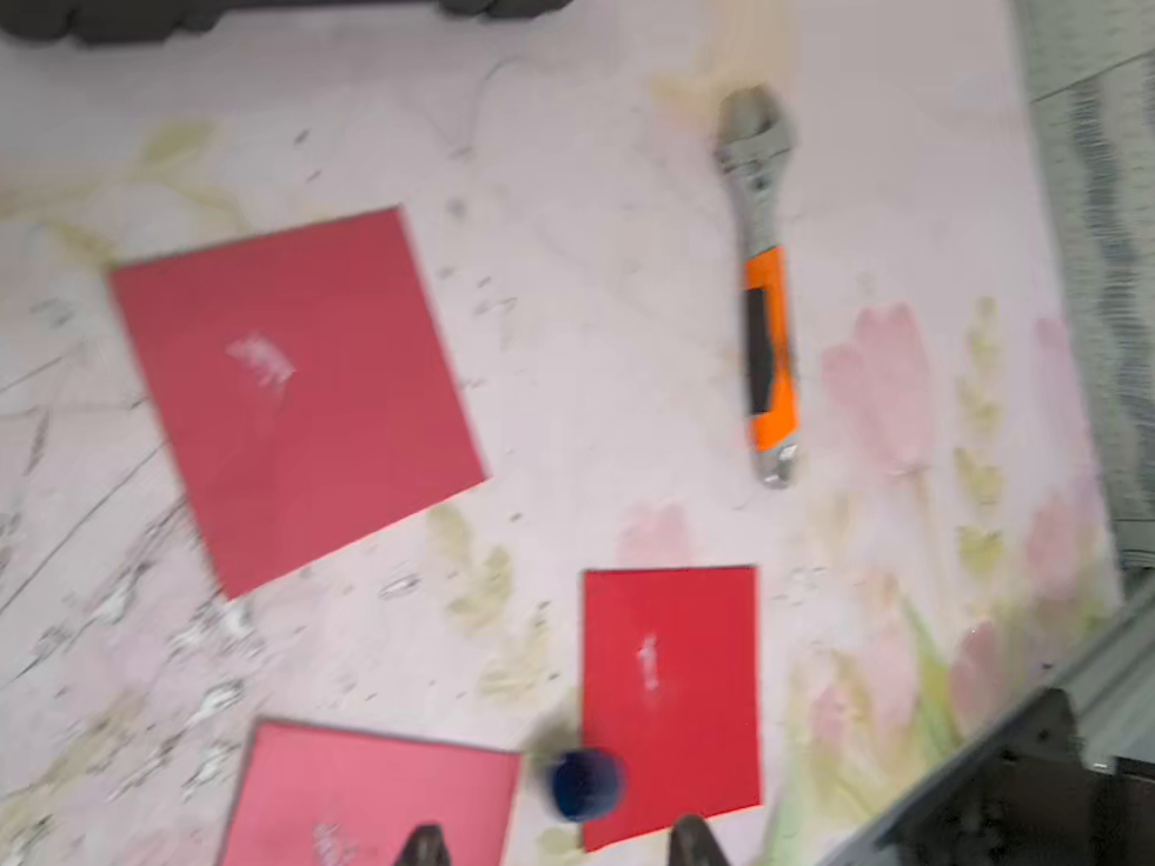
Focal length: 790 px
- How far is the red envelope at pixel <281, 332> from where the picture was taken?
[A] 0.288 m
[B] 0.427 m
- A
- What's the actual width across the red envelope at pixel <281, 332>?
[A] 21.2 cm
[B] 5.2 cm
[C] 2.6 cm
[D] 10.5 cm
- D
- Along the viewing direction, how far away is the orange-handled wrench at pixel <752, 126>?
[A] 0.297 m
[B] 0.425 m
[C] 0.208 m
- B
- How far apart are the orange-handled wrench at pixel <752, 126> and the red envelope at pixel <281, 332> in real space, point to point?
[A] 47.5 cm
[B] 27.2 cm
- B
